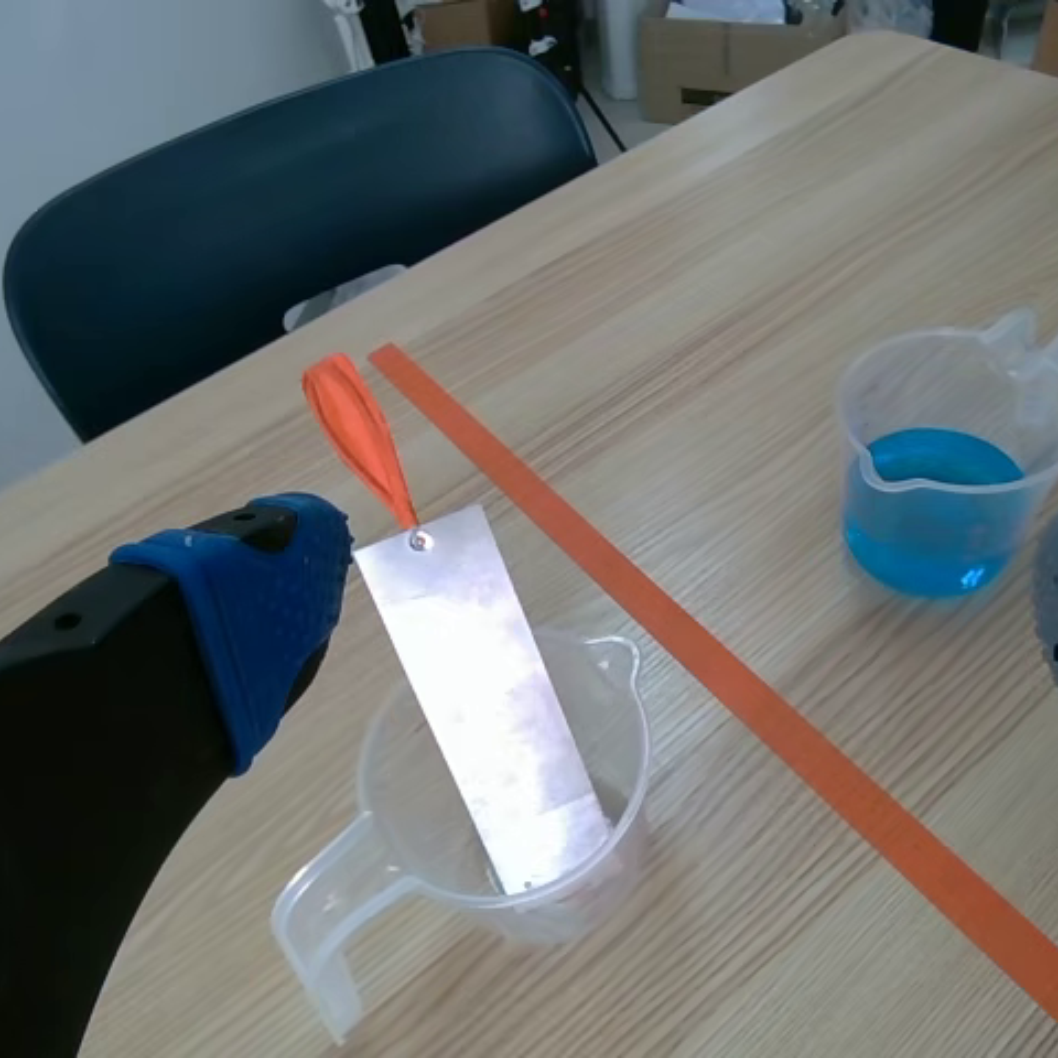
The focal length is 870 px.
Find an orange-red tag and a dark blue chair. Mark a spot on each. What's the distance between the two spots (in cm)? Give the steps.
Orange-red tag: at (351, 426), depth: about 26.3 cm
Dark blue chair: at (272, 210), depth: about 63.2 cm
Offset across the image: about 26.9 cm
Depth offset = 63.2 - 26.3 = 36.9 cm
Total distance = sqrt(offset across the image^2 + depth offset^2) = sqrt(26.9^2 + 36.9^2) = 45.7 cm
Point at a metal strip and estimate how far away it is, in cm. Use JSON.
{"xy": [481, 691], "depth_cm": 29.4}
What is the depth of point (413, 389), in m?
0.514
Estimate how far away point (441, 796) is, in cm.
29.5
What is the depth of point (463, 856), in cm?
30.2
